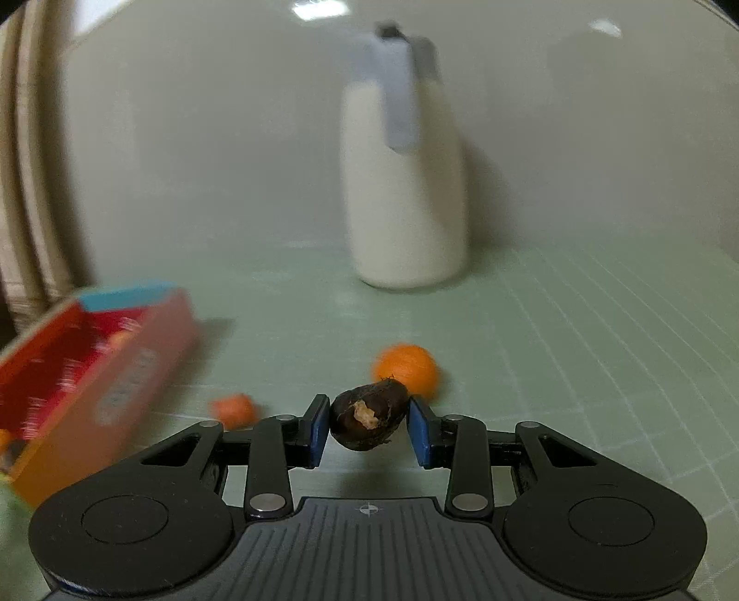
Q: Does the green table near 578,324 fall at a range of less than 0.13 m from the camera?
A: no
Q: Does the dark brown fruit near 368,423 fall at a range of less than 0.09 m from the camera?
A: no
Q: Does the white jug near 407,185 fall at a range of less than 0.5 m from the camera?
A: yes
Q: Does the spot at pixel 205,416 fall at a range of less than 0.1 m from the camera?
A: no
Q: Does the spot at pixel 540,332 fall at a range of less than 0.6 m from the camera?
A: yes
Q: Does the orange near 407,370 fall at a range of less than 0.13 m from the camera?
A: no
